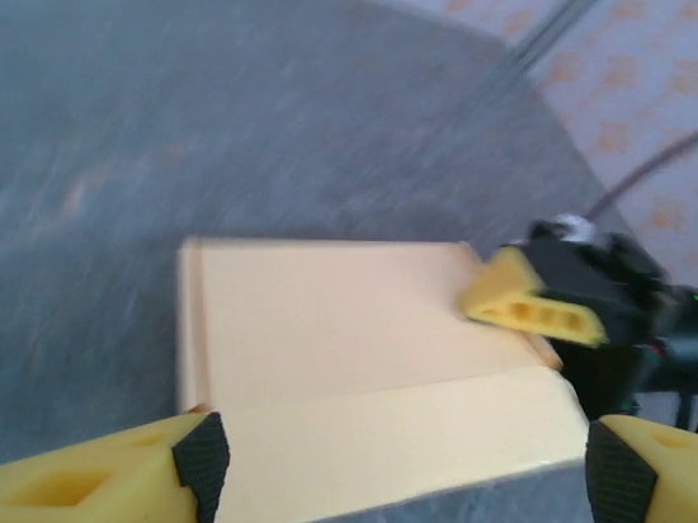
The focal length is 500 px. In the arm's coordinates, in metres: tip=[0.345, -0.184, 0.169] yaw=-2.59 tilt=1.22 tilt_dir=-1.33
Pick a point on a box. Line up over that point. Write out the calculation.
Box: at (359, 395)
Spot straight below the gripper: (236, 506)
Gap right in the image ≈ 0.039 m
Gap up in the image ≈ 0.042 m
Image right, in the arm's axes = (cos(yaw), sin(yaw)) = (cos(-2.59), sin(-2.59)) = (-0.852, -0.524)
Image up, in the arm's axes = (-sin(yaw), cos(yaw)) = (0.524, -0.852)
Move = gap right × image right + gap up × image up = 0.039 × (-0.852, -0.524) + 0.042 × (0.524, -0.852) = (-0.011, -0.056) m
Target = tip + move = (0.345, -0.184) + (-0.011, -0.056) = (0.334, -0.240) m
Distance to move = √((-0.011)² + (-0.056)²) = 0.057 m
Lined up already (within 0.02 m)? 0.057 ≥ 0.02, so no
